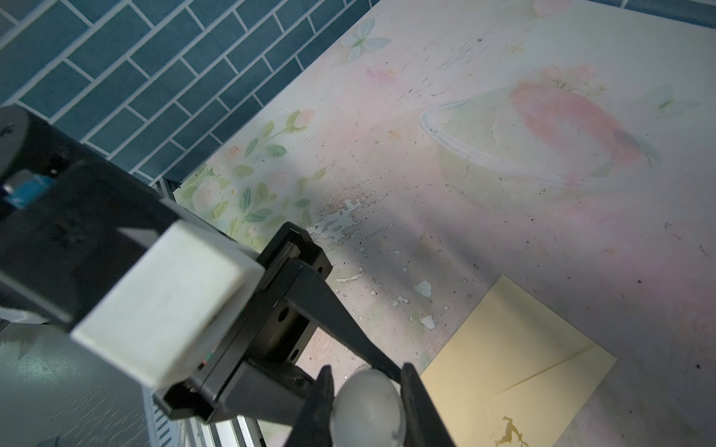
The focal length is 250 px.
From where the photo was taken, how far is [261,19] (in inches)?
19.43

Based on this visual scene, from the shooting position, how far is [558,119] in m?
0.326

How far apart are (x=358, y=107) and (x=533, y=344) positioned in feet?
1.343

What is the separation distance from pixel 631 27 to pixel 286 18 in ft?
1.872

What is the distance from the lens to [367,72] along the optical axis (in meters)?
0.477

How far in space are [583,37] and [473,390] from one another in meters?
0.469

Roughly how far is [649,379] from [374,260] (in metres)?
0.272

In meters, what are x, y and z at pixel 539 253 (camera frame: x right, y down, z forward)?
(0.192, 0.020, 0.276)

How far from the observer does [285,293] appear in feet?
0.418

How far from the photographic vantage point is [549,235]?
0.917 feet

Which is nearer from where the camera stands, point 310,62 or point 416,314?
point 416,314

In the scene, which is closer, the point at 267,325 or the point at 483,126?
the point at 267,325

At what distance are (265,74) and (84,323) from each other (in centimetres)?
63.3

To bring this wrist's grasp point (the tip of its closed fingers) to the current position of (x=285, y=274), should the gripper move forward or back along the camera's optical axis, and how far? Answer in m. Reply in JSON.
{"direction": "forward", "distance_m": 0.038}

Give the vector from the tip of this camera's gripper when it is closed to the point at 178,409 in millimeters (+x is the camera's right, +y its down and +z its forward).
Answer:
(-82, 23, 18)

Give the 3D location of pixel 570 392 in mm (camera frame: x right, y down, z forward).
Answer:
(186, 133, 227)

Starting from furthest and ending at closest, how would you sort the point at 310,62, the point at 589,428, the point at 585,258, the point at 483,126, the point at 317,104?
the point at 310,62 → the point at 317,104 → the point at 483,126 → the point at 585,258 → the point at 589,428

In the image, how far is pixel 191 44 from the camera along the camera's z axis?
452 mm

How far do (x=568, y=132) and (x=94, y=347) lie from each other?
16.95 inches

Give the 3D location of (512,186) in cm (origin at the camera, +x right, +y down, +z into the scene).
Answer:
(18.3, -5.5, 31.2)

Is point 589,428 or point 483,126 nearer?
point 589,428

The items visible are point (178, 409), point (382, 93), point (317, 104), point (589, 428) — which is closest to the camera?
point (178, 409)

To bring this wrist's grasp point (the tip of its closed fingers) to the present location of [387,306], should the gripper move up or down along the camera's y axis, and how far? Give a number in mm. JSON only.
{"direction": "down", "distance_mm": 31}

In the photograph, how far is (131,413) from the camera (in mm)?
360

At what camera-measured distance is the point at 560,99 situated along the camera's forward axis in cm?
33.5

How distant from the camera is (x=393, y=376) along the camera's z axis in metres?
0.094

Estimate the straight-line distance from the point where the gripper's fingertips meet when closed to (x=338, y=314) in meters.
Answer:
0.037
